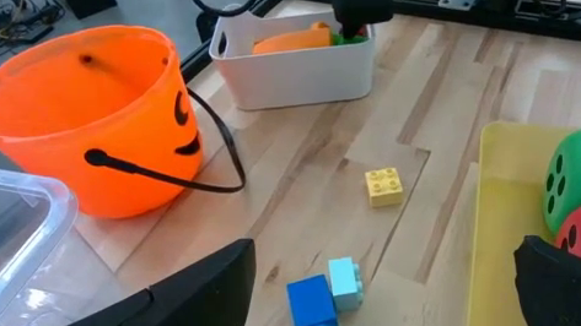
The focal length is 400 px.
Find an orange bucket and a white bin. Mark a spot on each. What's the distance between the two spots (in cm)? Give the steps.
Orange bucket: at (73, 114), depth ≈ 43.6 cm
White bin: at (300, 64), depth ≈ 45.7 cm
Difference in the image plane ≈ 25.7 cm
Depth difference = 45.7 − 43.6 = 2.1 cm
Straight-line distance = √(difference in the image plane² + depth difference²) = √(25.7² + 2.1²) = 25.8 cm
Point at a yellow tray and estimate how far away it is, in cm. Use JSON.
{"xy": [504, 280], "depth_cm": 33.6}
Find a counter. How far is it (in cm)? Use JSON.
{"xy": [466, 94], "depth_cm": 50.0}
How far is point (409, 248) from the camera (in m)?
0.37
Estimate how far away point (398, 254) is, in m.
0.36
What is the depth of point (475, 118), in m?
0.47
